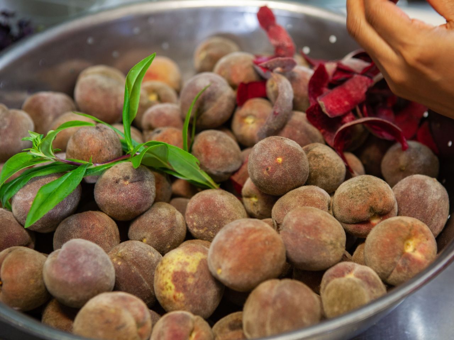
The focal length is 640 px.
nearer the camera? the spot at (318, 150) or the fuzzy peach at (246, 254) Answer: fuzzy peach at (246, 254)
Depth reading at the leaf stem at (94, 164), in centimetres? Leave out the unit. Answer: 54.0
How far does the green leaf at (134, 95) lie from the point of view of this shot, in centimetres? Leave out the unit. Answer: 56.9
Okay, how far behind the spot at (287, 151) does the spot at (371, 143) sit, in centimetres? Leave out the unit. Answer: 10.9
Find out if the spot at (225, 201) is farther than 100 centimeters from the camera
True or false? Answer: False
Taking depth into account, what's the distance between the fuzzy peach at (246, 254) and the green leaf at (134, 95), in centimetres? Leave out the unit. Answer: 19.6
